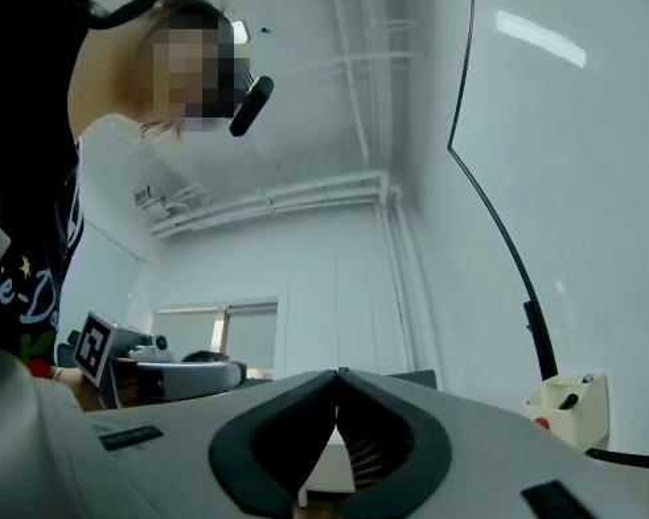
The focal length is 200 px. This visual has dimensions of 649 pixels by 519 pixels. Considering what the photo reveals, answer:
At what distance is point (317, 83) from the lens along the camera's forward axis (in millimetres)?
1646

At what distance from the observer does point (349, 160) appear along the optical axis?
233.3 centimetres

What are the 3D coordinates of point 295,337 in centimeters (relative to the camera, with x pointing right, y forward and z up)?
(-25.2, 161.4, -65.7)

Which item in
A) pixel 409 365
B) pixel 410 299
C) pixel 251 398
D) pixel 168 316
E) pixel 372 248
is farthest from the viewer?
pixel 168 316

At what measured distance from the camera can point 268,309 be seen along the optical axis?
6.245 ft

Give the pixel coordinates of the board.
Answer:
(617,198)

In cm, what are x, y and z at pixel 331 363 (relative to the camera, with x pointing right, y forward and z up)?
(4.3, 144.6, -81.8)

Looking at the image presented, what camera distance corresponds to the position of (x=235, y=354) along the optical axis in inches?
69.74

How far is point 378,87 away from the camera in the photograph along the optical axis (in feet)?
4.746

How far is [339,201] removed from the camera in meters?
2.052

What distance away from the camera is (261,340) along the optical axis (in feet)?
5.815

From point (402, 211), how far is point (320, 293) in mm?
1150

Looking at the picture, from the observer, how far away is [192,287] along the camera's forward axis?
7.159ft

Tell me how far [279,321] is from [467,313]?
1504 mm

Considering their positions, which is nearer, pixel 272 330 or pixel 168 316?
pixel 272 330

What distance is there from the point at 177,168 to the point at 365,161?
244.6 cm

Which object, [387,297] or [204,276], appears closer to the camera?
[387,297]

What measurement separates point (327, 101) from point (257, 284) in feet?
6.647
